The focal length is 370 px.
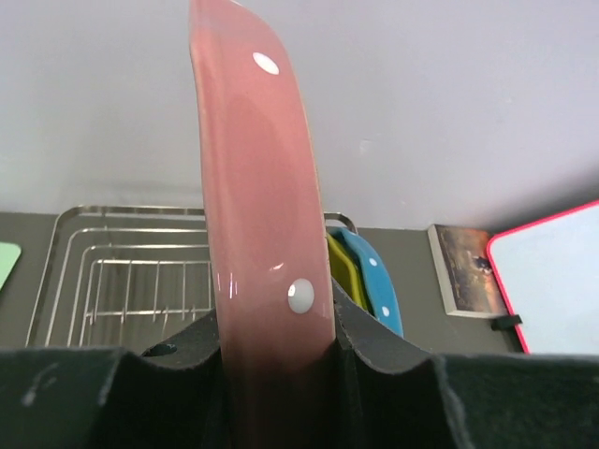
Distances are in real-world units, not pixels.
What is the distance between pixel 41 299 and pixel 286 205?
0.440 meters

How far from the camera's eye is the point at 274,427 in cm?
6.7

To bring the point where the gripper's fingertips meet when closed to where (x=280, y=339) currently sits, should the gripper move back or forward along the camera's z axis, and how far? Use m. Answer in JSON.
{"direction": "back", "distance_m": 0.080}

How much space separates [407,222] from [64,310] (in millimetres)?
476

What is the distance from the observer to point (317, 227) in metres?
0.076

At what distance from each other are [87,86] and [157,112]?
61 mm

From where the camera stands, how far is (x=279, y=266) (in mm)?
71

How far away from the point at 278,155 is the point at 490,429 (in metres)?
0.058

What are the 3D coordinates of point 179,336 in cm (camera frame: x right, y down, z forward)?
(-2.8, 2.5, 8.4)

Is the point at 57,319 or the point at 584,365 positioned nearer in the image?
the point at 584,365

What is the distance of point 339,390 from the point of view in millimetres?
77

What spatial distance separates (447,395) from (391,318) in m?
0.248

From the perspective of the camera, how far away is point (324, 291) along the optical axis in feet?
0.248

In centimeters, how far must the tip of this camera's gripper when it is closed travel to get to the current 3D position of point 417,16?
26.1

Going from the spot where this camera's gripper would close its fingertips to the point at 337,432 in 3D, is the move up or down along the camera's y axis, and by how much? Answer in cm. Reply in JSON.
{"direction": "down", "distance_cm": 2.5}

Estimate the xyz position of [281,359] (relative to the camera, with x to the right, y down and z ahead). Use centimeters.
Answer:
(-0.3, 2.4, 6.8)

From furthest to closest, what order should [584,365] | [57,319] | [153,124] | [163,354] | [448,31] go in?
[57,319]
[153,124]
[448,31]
[163,354]
[584,365]

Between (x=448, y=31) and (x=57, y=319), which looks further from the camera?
(x=57, y=319)

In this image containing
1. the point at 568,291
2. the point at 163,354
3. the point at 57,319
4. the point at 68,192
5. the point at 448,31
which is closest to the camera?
the point at 163,354

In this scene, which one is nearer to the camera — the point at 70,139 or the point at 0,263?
the point at 70,139

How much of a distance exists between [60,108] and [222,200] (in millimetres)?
351

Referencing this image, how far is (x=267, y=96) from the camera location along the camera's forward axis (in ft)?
0.257

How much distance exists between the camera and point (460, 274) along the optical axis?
1.788ft

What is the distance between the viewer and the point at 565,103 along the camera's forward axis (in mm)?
394

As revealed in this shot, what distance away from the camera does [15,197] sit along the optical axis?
430mm

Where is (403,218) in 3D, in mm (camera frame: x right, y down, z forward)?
(162, -14, 568)

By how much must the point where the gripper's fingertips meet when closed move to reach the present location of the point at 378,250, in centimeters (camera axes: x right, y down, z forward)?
(12.4, 1.4, 40.9)
